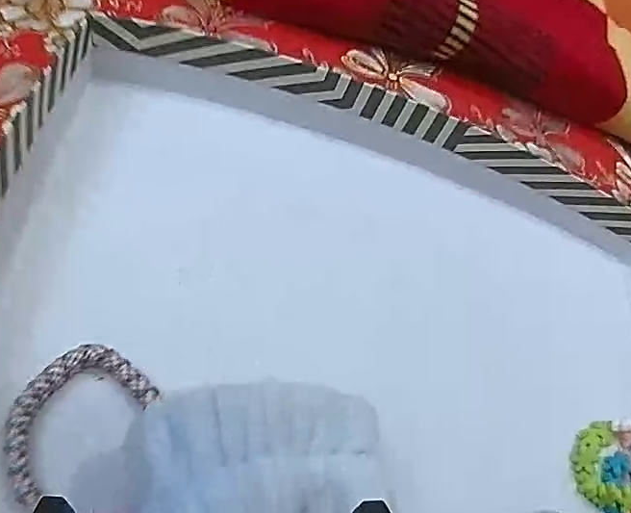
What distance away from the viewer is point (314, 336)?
22.2 centimetres

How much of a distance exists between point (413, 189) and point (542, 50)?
0.532 feet

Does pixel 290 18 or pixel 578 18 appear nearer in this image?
pixel 290 18

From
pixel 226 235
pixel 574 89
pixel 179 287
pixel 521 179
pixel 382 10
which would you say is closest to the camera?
pixel 179 287

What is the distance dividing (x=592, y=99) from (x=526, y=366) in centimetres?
22.9

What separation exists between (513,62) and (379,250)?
0.621 feet

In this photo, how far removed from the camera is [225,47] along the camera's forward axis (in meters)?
0.253

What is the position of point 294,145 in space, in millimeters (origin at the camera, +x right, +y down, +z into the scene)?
(-9, -52, 276)

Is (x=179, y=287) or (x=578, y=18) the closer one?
(x=179, y=287)

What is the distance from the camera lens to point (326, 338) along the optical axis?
0.734 ft

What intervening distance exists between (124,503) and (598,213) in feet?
0.921

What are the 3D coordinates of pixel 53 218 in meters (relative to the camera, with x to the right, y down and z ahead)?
(-0.099, -0.017, 0.212)

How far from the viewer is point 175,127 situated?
0.258 m

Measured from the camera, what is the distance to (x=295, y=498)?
0.478 feet

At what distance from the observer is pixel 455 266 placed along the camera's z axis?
0.270 meters

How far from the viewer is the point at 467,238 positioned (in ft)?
0.933

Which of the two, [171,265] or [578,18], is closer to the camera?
[171,265]

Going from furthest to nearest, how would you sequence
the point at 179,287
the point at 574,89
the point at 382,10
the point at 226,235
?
the point at 574,89, the point at 382,10, the point at 226,235, the point at 179,287

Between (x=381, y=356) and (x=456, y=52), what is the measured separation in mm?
218

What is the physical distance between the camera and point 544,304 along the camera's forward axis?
281mm

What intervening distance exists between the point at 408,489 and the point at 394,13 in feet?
0.861

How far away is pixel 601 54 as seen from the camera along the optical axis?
1.241 ft

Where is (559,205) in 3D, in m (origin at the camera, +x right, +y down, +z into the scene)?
(0.134, -0.032, 0.307)
